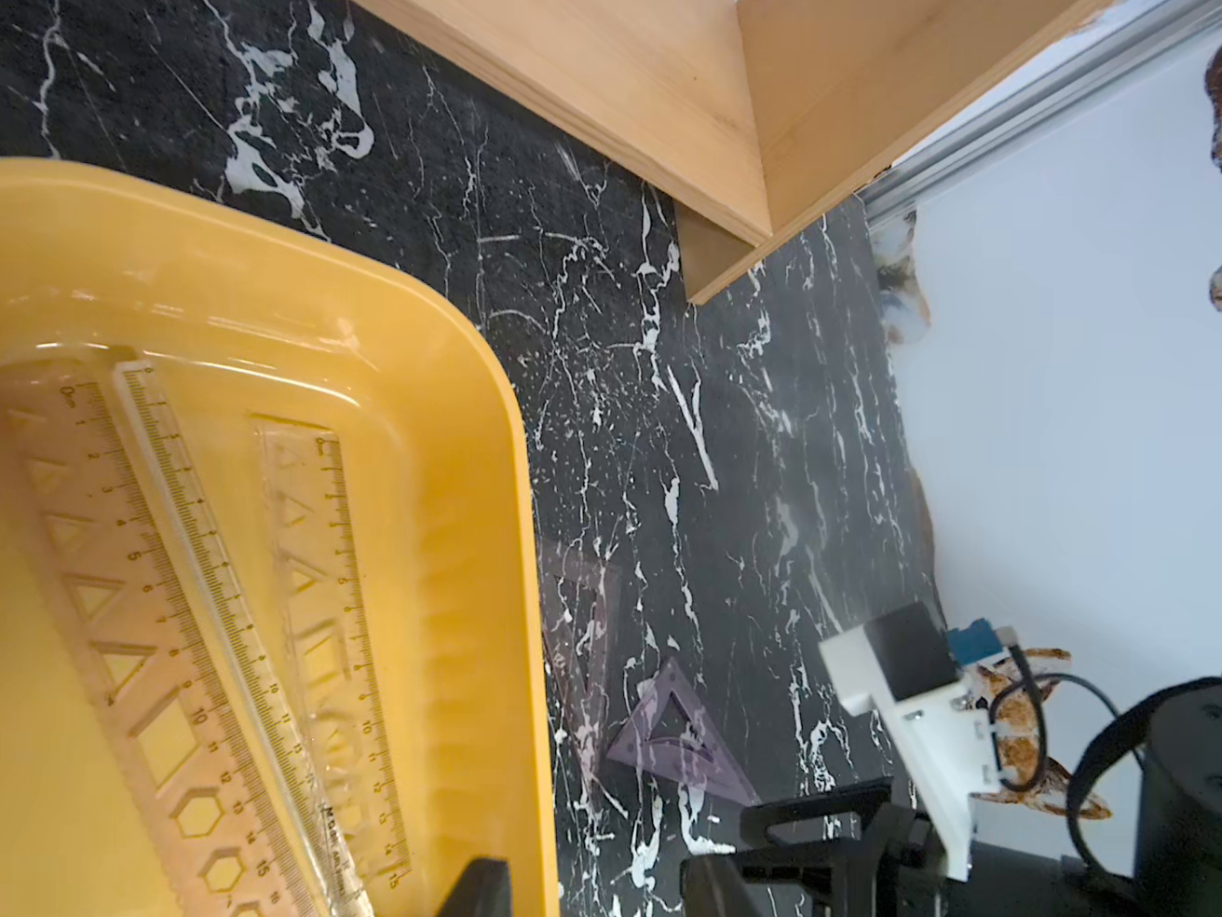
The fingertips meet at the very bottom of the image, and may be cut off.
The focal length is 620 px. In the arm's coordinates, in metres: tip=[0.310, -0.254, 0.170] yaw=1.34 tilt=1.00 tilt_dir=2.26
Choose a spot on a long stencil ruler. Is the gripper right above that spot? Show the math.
Long stencil ruler: at (156, 667)
Going straight down, the gripper lands at: (278, 801)
Error right in the image ≈ -0.039 m
Error up in the image ≈ 0.039 m
Image right, in the arm's axes = (cos(yaw), sin(yaw)) = (cos(1.34), sin(1.34)) = (0.229, 0.973)
Image up, in the arm's axes = (-sin(yaw), cos(yaw)) = (-0.973, 0.229)
Move = error right × image right + error up × image up = -0.039 × (0.229, 0.973) + 0.039 × (-0.973, 0.229) = (-0.047, -0.029) m
Goal = tip + move = (0.310, -0.254) + (-0.047, -0.029) = (0.263, -0.283) m
Distance to move = √((-0.047)² + (-0.029)²) = 0.055 m
Lined up (within 0.02 m)? 0.055 ≥ 0.02, so no
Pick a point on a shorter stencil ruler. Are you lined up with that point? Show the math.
Shorter stencil ruler: at (342, 647)
Going straight down, the gripper lands at: (278, 801)
Error right in the image ≈ 0.015 m
Error up in the image ≈ 0.048 m
Image right, in the arm's axes = (cos(yaw), sin(yaw)) = (cos(1.34), sin(1.34)) = (0.229, 0.973)
Image up, in the arm's axes = (-sin(yaw), cos(yaw)) = (-0.973, 0.229)
Move = error right × image right + error up × image up = 0.015 × (0.229, 0.973) + 0.048 × (-0.973, 0.229) = (-0.043, 0.026) m
Goal = tip + move = (0.310, -0.254) + (-0.043, 0.026) = (0.267, -0.228) m
Distance to move = √((-0.043)² + 0.026²) = 0.050 m
Lined up (within 0.02 m)? 0.050 ≥ 0.02, so no
